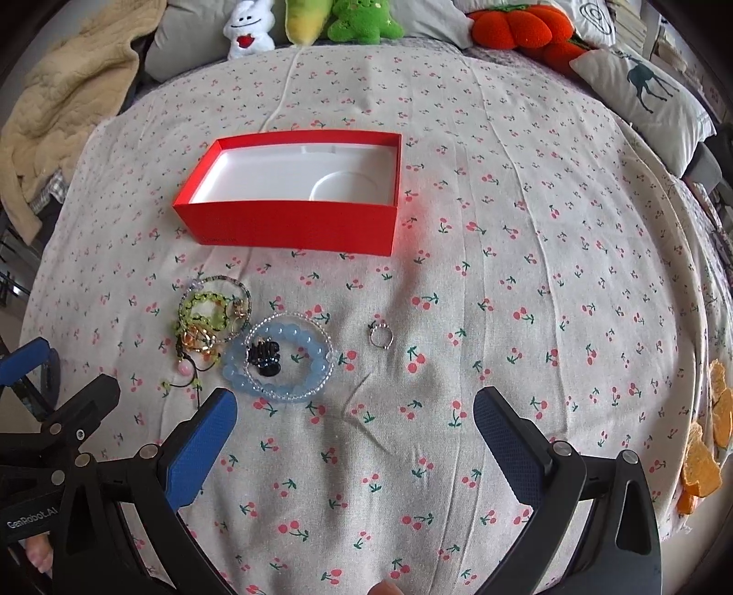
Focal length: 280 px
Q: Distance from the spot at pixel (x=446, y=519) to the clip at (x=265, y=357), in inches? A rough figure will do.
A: 6 inches
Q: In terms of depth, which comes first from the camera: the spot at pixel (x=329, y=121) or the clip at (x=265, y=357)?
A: the clip at (x=265, y=357)
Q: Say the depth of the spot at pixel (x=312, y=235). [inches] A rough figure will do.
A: 8 inches
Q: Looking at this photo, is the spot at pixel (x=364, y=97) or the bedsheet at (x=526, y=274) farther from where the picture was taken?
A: the spot at pixel (x=364, y=97)
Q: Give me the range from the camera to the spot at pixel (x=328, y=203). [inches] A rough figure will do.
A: 7 inches
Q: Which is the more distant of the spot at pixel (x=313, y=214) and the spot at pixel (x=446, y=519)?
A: the spot at pixel (x=313, y=214)
